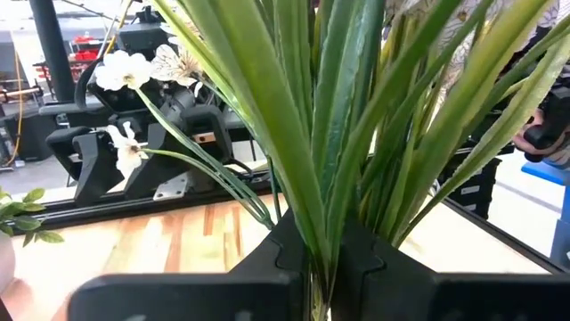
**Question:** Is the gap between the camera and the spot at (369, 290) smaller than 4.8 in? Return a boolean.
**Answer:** True

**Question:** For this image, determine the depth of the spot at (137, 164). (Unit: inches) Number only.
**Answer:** 11.6

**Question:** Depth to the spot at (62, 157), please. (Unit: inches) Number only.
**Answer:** 12.6

